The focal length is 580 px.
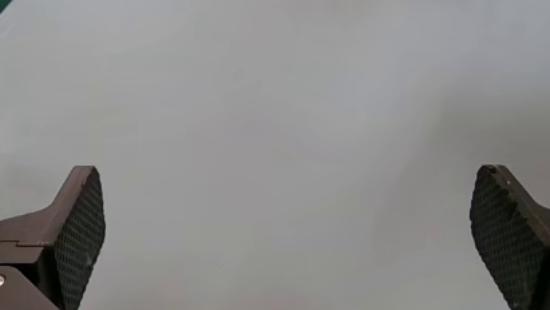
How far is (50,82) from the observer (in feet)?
1.602

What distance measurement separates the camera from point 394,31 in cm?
57.8

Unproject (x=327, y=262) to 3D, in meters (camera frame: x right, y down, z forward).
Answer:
(0.042, 0.088, 0.482)

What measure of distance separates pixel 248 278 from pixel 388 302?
0.382ft

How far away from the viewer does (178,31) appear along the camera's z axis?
532 mm

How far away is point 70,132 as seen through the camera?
1.561 feet

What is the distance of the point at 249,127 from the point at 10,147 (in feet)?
0.656

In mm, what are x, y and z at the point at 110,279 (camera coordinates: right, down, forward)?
(-127, 96, 441)

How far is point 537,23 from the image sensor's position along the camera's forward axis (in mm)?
613

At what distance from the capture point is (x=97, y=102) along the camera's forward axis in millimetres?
491

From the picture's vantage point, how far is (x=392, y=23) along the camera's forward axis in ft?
1.908

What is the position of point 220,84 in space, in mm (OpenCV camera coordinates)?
(-50, -63, 521)

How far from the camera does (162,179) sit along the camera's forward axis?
1.571 feet

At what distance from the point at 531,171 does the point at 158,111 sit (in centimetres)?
34.1

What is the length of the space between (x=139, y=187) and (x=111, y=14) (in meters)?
0.170

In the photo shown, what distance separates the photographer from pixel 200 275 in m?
0.456

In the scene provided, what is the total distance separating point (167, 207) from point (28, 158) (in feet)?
0.393

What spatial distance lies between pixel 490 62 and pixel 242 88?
0.820 ft
